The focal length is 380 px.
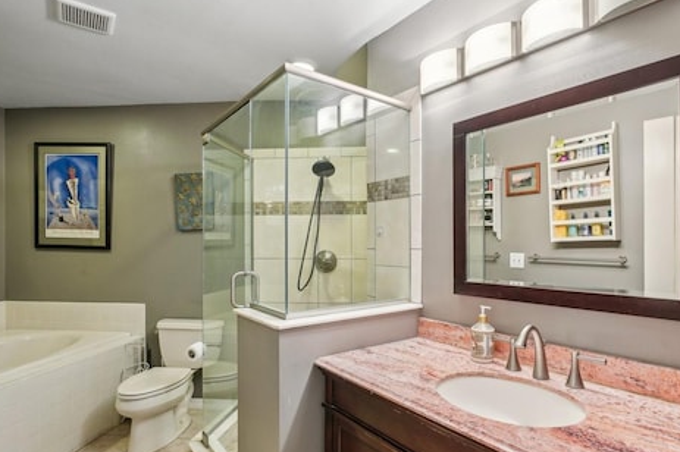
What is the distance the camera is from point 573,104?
3.89ft

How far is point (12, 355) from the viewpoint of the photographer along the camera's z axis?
301 centimetres

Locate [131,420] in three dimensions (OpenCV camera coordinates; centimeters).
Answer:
(-138, 131, 271)

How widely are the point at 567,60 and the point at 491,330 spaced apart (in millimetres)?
961

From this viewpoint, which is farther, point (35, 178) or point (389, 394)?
point (35, 178)

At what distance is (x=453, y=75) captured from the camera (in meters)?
1.59

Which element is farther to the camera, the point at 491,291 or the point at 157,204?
the point at 157,204

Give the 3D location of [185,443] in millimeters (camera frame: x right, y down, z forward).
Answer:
(-1003, 1450, 2627)

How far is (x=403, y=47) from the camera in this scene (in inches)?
75.2

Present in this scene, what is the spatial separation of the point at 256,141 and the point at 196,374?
2.19 m

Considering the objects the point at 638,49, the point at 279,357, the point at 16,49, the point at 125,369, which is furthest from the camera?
the point at 125,369

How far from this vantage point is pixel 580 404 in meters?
0.96

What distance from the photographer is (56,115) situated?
3447 millimetres

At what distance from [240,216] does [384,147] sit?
3.09 feet

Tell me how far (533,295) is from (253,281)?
4.06 ft

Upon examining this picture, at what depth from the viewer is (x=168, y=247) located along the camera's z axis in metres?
3.32

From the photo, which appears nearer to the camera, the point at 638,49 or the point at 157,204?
the point at 638,49

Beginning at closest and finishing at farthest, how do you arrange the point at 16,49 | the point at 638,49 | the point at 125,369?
the point at 638,49 < the point at 16,49 < the point at 125,369

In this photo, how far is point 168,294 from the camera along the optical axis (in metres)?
3.29

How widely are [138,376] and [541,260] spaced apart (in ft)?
8.64

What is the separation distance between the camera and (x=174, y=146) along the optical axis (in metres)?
3.32

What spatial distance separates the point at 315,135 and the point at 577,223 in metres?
1.30

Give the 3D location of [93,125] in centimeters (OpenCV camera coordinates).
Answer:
(-201, -83, 341)
